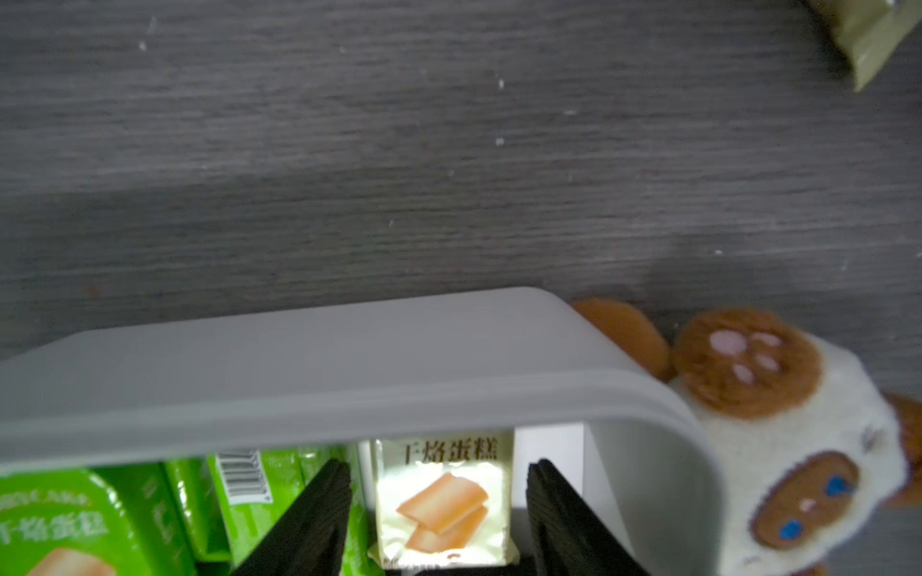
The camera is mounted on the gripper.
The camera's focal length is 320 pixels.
end effector centering move for the brown-and-white plush toy at (x=778, y=449)	8.2 centimetres to the right / 1.9 centimetres up
side shift to align with the cream-yellow cookie packet at (x=444, y=498)	0.2 centimetres to the left
hand-cam up/down offset from the gripper axis to the cream-yellow cookie packet at (x=444, y=498)	1.4 centimetres down
